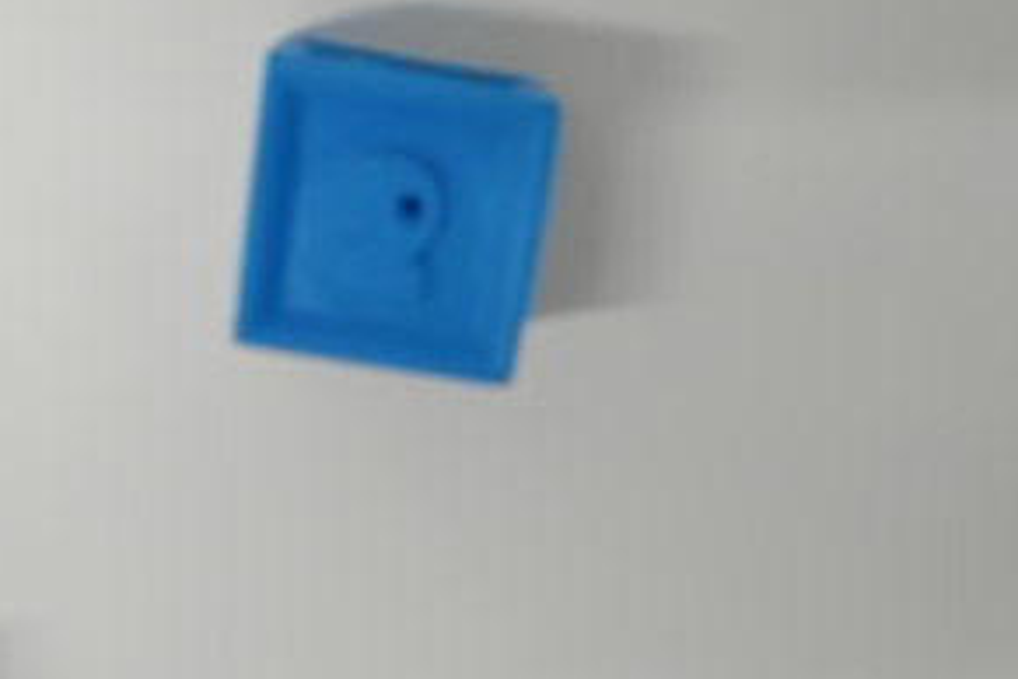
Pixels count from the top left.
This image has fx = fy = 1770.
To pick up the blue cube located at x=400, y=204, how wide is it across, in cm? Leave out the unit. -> 5.3
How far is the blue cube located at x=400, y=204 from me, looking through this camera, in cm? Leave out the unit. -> 32.6
